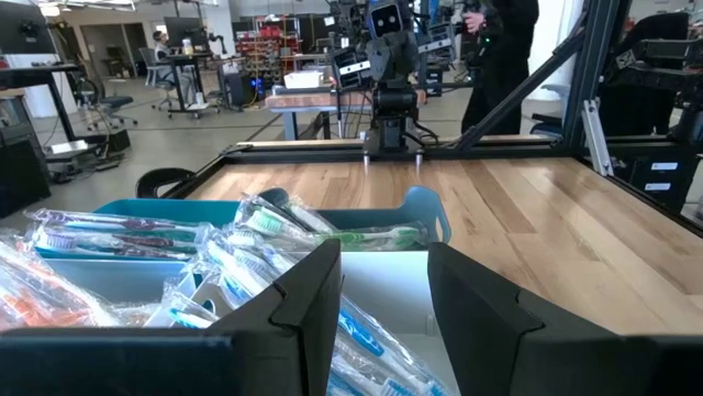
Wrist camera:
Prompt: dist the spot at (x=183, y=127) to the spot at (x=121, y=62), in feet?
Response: 3.7

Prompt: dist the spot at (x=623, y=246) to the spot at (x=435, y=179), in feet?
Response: 1.0

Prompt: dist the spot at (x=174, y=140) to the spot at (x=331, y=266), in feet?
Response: 16.2

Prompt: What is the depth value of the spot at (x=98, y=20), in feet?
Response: 14.4

